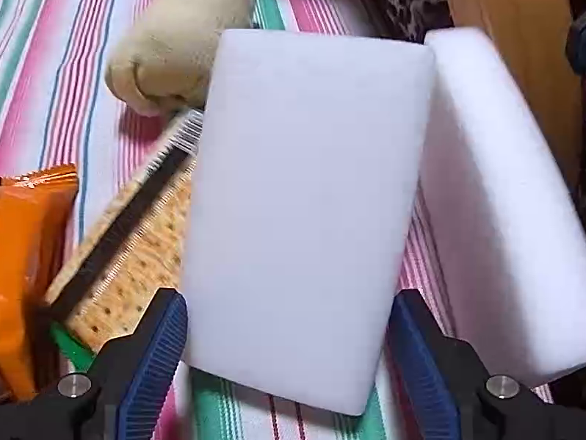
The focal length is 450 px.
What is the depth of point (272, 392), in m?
0.105
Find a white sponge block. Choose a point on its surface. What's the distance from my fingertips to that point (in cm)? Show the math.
Where the fingertips would meet: pixel (286, 294), depth ≈ 13.1 cm
White sponge block: pixel (306, 166), depth ≈ 10.4 cm
Ahead = object depth - fingertip depth = 10.4 - 13.1 = -2.7 cm
Right of the fingertips ≈ 0.5 cm
Down from the fingertips ≈ -3.7 cm
Straight-line distance = sqrt(ahead^2 + right^2 + down^2) = sqrt((-2.7)^2 + 0.5^2 + (-3.7)^2) = 4.6 cm
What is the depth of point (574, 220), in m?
0.085
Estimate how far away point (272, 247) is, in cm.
10.4
